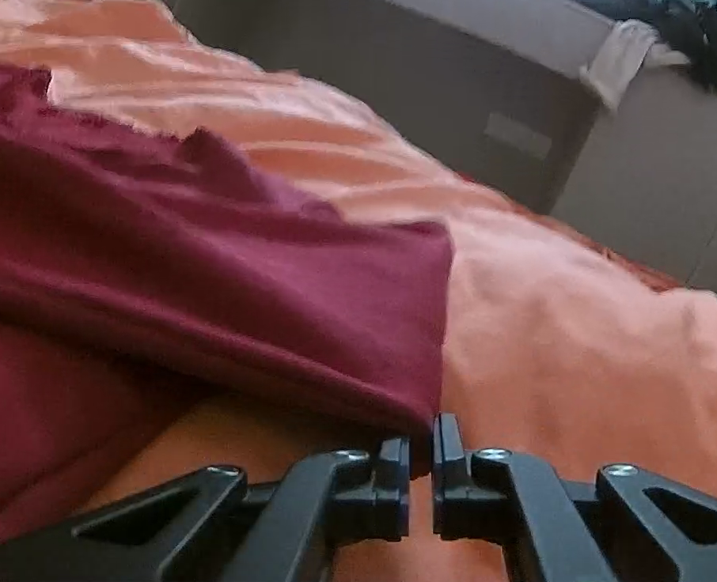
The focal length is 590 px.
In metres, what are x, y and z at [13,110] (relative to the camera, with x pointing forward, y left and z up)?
(0.319, 0.226, 0.115)

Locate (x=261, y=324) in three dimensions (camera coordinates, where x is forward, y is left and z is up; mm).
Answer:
(131, 22, -8)

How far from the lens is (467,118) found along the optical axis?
205.6 cm

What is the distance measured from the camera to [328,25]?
6.769 feet

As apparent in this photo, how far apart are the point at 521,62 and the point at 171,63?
1735 mm

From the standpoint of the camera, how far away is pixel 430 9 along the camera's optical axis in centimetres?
150.1

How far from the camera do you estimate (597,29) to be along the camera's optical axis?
4.516 feet

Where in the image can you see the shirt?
(96,247)

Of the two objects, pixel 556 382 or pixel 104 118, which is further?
pixel 104 118

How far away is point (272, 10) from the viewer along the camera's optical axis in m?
2.094

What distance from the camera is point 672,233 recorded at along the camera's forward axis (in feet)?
4.892

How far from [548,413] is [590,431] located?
0.018 meters

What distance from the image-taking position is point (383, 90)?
210.4 cm

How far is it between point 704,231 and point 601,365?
1.541 m

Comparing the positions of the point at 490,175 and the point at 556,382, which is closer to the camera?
the point at 556,382

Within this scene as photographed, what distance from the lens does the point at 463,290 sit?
0.835ft

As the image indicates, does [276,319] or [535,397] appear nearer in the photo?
[276,319]

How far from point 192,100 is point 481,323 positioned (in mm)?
302
